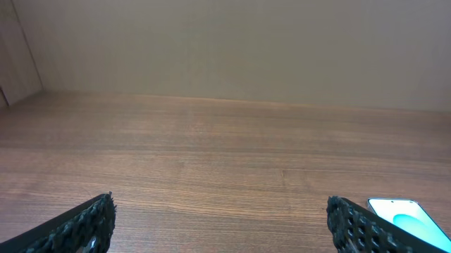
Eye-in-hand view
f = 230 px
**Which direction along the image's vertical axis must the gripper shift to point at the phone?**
The gripper should go down.

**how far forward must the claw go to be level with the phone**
I'd say 6.0 in.

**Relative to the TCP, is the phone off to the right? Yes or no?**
yes

